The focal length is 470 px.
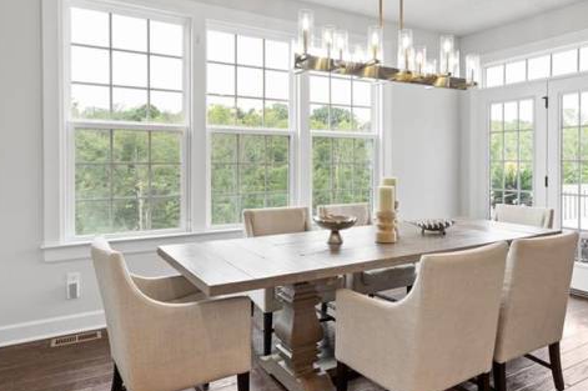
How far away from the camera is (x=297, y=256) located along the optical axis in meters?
2.35

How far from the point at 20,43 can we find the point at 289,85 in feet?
6.82

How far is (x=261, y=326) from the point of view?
359 cm

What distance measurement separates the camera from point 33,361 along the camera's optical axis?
3121 mm

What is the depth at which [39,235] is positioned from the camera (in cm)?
345

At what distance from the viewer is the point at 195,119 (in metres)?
3.87

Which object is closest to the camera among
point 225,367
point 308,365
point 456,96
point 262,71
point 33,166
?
point 225,367

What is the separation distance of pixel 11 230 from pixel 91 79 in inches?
46.7

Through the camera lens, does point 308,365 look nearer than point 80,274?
Yes

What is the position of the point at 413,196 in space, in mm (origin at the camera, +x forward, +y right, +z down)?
(5086, 1345, 9)

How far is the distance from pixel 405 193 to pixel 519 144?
1315 mm

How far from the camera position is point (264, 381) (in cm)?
274

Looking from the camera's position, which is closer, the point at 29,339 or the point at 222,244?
the point at 222,244

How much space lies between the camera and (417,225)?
10.7 feet

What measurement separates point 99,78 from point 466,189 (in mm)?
3982

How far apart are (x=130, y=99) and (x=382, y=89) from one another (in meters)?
2.48

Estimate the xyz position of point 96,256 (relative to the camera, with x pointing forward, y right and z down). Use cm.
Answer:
(206, -81, 25)

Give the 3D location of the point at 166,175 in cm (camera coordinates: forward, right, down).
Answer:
(388, -101, -17)

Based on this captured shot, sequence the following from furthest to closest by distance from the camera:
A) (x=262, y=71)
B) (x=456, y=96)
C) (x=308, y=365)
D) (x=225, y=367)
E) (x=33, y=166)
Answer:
(x=456, y=96)
(x=262, y=71)
(x=33, y=166)
(x=308, y=365)
(x=225, y=367)

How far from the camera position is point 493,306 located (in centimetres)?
201

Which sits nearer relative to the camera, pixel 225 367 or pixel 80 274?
pixel 225 367

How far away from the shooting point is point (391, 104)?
4.84 meters

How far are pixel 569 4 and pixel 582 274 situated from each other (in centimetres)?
254
